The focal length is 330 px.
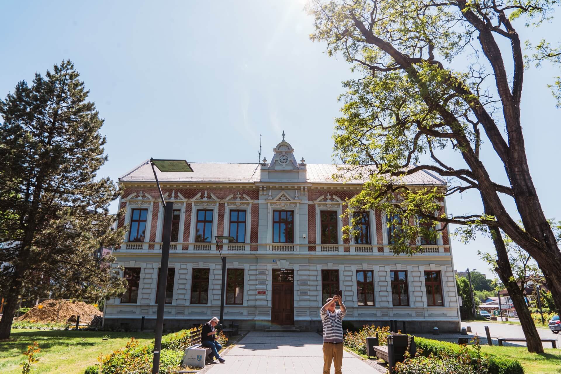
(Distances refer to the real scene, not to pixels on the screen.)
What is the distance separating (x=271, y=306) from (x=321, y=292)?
350 centimetres

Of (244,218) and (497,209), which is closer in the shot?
(497,209)

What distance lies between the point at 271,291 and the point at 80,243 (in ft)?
38.4

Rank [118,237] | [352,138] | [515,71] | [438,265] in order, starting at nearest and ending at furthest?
[515,71] < [352,138] < [118,237] < [438,265]

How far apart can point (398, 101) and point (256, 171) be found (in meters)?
17.3

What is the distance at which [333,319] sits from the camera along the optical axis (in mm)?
7512

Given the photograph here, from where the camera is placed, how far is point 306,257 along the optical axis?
74.5ft

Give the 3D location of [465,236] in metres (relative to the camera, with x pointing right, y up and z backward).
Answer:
(5.92, -1.57, -10.58)

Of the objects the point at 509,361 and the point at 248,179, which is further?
the point at 248,179

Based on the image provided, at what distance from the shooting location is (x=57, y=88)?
18.0m

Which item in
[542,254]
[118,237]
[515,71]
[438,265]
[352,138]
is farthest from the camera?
[438,265]

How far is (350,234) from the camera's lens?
45.8 feet

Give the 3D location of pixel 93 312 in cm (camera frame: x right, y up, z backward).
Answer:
(-1752, -1173, -3094)

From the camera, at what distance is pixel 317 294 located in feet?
72.7

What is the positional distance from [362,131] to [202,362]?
30.5ft

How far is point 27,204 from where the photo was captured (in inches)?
631

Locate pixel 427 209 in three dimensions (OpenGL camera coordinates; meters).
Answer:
(5.18, -0.78, -11.67)

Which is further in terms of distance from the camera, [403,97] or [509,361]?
[403,97]

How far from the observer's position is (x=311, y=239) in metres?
23.3

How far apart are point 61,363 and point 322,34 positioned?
14.1m

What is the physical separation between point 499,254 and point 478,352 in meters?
7.13

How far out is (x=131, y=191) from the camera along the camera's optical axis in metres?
24.2

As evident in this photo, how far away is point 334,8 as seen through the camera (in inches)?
445
